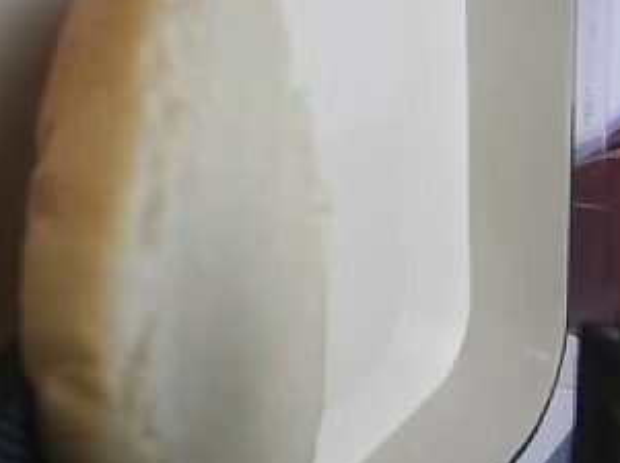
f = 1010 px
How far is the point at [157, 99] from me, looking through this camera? 4.4 inches.
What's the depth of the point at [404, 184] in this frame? 9.2 inches.
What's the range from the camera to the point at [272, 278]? 5.6 inches.
